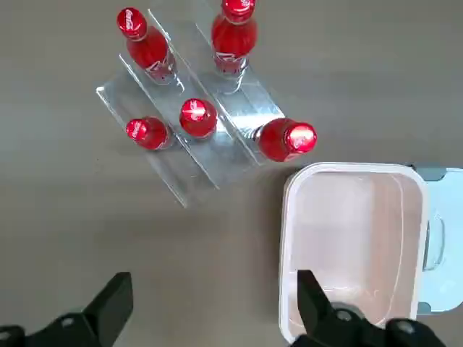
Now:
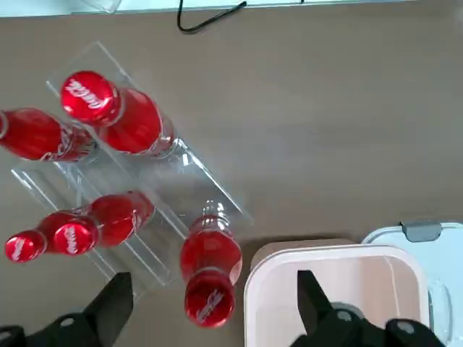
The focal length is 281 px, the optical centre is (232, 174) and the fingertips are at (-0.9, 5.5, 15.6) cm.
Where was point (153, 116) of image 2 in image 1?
[254, 33]
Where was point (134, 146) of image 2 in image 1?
[237, 51]
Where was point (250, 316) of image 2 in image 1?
[289, 225]
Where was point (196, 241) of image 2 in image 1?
[276, 123]
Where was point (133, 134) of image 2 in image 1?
[241, 40]
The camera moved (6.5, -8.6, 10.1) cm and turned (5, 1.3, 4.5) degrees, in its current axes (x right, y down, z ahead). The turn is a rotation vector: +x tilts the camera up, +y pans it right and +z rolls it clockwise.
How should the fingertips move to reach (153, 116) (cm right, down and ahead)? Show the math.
In image 1: (254, 33)
Lens distortion: small
Without the rotation = (254, 33) rotated by (-5, -1.3, -4.5) degrees = (237, 62)
Shift in x = 237 − 153 = 84 px
Pixels from centre = 237 − 232 = 5 px
Depth = (focal length × move right − pixels from centre × move ahead) / shift = (281 × 6.5 − 5 × 10.1) / 84 = (1826.5 − 50.5) / 84 = 1776 / 84 = 21.1 cm
Right of the camera = (x − centre x) × depth / focal length = (153 − 232) × 21.1 / 281 = -5.9 cm
Down from the camera = (y − centre y) × depth / focal length = (116 − 174) × 21.1 / 281 = -4.4 cm
Offset = (right, down, depth) − fingertips = (-5.9, -4.4, 21.1) − (-0.9, 5.5, 15.6) = (-5.0, -9.9, 5.5) cm
Between the fingers? no
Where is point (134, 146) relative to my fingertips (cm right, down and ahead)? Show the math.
In image 1: (237, 51)
Lens distortion: small
Without the rotation = (237, 51) rotated by (-5, -1.3, -4.5) degrees = (222, 79)
Shift in x = 222 − 134 = 88 px
Pixels from centre = 222 − 232 = -10 px
Depth = (focal length × move right − pixels from centre × move ahead) / shift = (281 × 6.5 − (-10) × 10.1) / 88 = (1826.5 − (-101)) / 88 = 1927.5 / 88 = 21.9 cm
Right of the camera = (x − centre x) × depth / focal length = (134 − 232) × 21.9 / 281 = -7.6 cm
Down from the camera = (y − centre y) × depth / focal length = (146 − 174) × 21.9 / 281 = -2.2 cm
Offset = (right, down, depth) − fingertips = (-7.6, -2.2, 21.9) − (-0.9, 5.5, 15.6) = (-6.7, -7.7, 6.3) cm
Between the fingers? no
